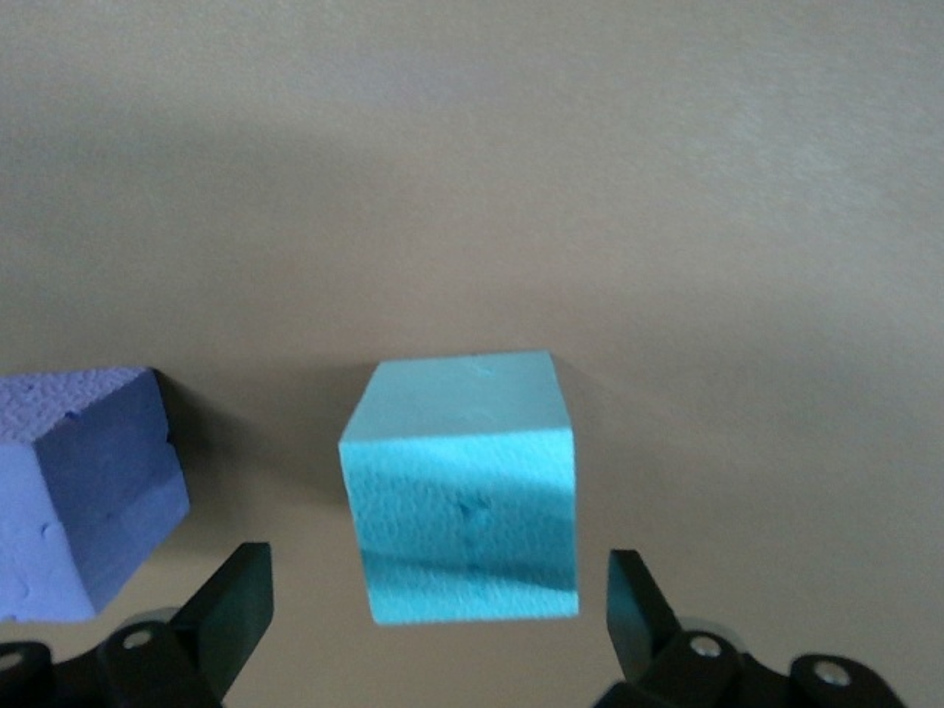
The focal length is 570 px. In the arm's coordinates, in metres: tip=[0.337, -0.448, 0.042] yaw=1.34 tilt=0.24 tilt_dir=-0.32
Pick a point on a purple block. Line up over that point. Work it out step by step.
Purple block: pixel (93, 493)
Spot straight below the gripper: (440, 576)
Offset right in the image ≈ -0.104 m
Offset up in the image ≈ 0.021 m
Image right, in the arm's axes = (cos(yaw), sin(yaw)) = (cos(1.34), sin(1.34)) = (0.229, 0.973)
Image up, in the arm's axes = (-sin(yaw), cos(yaw)) = (-0.973, 0.229)
Move = offset right × image right + offset up × image up = -0.104 × (0.229, 0.973) + 0.021 × (-0.973, 0.229) = (-0.044, -0.096) m
Goal = tip + move = (0.337, -0.448) + (-0.044, -0.096) = (0.293, -0.544) m
Length of the move = √((-0.044)² + (-0.096)²) = 0.106 m
Lined up already (within 0.02 m)? 0.106 ≥ 0.02, so no
